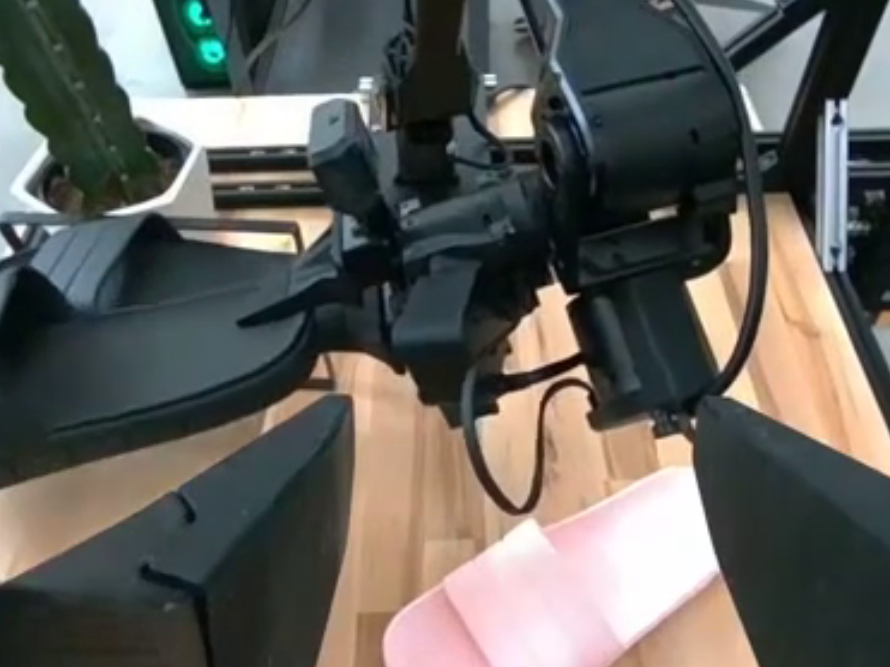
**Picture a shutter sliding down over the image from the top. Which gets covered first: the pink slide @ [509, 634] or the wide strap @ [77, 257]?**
the wide strap

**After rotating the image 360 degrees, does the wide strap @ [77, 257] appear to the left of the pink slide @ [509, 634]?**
yes

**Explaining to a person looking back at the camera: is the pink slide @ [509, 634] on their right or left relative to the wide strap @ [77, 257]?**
left

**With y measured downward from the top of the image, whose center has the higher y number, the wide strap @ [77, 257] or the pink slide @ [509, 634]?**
the pink slide

